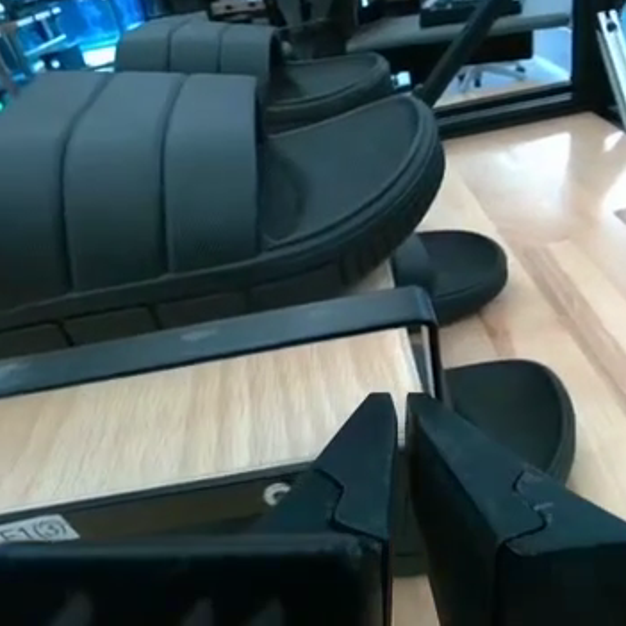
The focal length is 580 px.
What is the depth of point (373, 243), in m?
0.151
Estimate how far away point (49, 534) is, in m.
0.110
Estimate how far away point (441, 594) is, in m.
0.082
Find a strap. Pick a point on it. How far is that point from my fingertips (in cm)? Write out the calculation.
Where the fingertips would meet: at (395, 411), depth ~ 11.0 cm
Strap: at (213, 132), depth ~ 13.7 cm
Forward = object depth - fingertip depth = 13.7 - 11.0 = 2.7 cm
Right of the fingertips ~ -4.1 cm
Down from the fingertips ~ -6.1 cm
Total distance = sqrt(forward**2 + right**2 + down**2) = sqrt(2.7**2 + (-4.1)**2 + (-6.1)**2) = 7.8 cm
